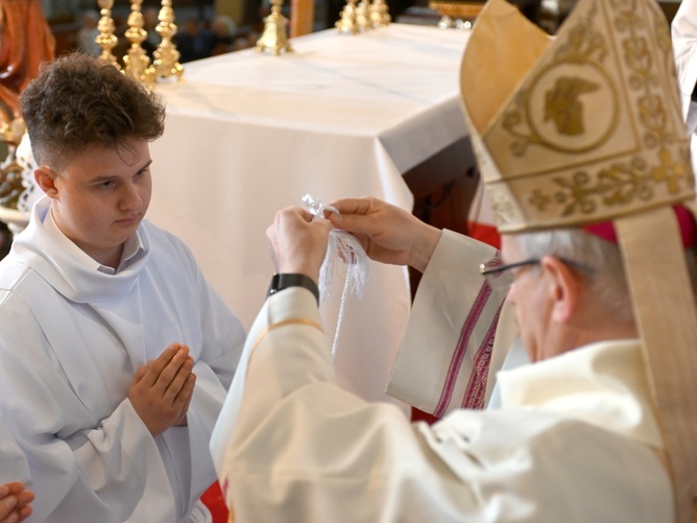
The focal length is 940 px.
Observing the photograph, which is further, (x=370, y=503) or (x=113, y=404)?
(x=113, y=404)

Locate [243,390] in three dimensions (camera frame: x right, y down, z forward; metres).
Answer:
(-0.17, 0.21, 1.53)

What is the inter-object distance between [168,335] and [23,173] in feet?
5.65

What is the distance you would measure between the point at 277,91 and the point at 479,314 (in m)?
1.83

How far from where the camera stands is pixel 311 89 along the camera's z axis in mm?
3757

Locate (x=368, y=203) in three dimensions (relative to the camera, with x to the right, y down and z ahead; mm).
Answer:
(45, -130, 2090)

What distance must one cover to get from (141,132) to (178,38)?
633 centimetres

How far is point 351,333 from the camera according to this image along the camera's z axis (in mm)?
3190

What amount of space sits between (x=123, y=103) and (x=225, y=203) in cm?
105

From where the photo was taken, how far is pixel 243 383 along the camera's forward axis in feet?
5.08

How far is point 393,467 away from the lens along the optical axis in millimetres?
1341

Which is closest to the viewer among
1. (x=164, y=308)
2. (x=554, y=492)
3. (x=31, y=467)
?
(x=554, y=492)

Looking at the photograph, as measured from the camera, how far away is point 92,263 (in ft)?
7.14

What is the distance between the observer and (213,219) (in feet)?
10.7

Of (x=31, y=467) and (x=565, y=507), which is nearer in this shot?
(x=565, y=507)

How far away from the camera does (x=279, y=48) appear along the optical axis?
4.50 m

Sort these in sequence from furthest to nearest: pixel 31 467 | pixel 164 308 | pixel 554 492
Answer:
pixel 164 308, pixel 31 467, pixel 554 492

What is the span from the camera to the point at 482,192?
622 cm

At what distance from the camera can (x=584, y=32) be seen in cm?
127

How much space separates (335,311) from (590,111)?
1.92 metres

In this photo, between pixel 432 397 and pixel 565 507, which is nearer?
pixel 565 507

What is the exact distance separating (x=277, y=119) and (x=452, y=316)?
4.36 feet

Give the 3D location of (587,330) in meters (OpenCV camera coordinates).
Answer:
(0.34, 0.10, 1.35)
